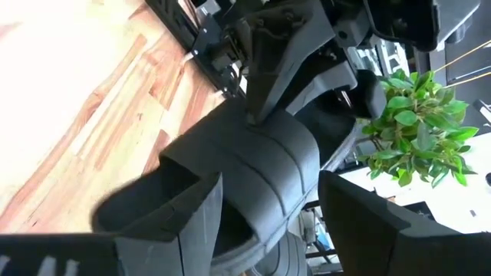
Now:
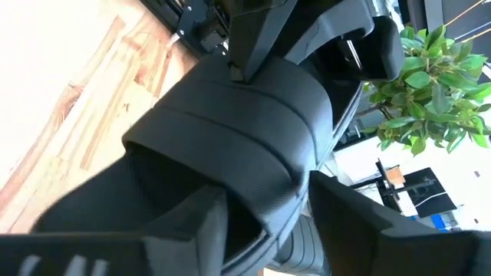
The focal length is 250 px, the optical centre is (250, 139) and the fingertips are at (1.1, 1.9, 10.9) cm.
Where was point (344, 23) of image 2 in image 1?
[334, 81]
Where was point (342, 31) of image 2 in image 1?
[333, 86]
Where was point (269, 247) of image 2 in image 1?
[257, 250]
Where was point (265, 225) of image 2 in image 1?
[256, 232]
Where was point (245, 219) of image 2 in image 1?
[240, 224]
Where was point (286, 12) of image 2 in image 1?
[290, 75]
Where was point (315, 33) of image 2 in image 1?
[311, 89]
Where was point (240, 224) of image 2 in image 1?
[235, 227]
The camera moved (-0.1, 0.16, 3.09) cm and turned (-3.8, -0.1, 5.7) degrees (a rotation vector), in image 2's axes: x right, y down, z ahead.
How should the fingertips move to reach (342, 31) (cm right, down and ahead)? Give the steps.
In image 1: (333, 86)
Lens distortion: small, but there's too little parallax to triangulate reliably
Depth ≈ 13.6 cm
Right of the camera = (x - centre x) * depth / focal length = (342 - 250) * 13.6 / 250 = 5.0 cm
Down from the camera = (y - centre y) * depth / focal length = (31 - 139) * 13.6 / 250 = -5.9 cm
Offset = (right, down, depth) - fingertips = (5.0, -5.9, 13.6) - (1.1, 1.9, 10.9) = (3.9, -7.8, 2.7) cm
Between the fingers? no
